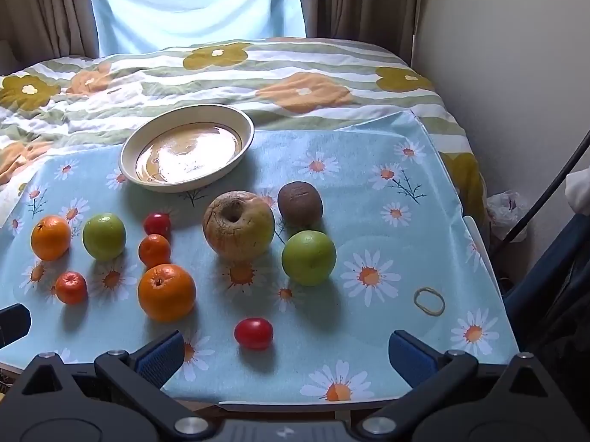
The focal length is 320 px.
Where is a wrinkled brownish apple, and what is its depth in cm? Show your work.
Position in the image: (238, 223)
Endpoints: (202, 226), (274, 226)
Span in pixels = 274 − 202 = 72 px
Real span ≈ 7.1 cm
Distance from the camera = focal length × real span / span in pixels = 320 × 7.1 / 72 = 31.6 cm
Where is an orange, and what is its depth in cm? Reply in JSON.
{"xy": [167, 292], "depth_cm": 27.7}
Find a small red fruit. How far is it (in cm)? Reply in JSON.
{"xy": [69, 286], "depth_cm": 29.3}
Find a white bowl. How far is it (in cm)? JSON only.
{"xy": [221, 115], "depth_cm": 46.6}
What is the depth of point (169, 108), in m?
0.871
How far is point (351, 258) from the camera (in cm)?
34.1
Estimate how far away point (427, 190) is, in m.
0.399
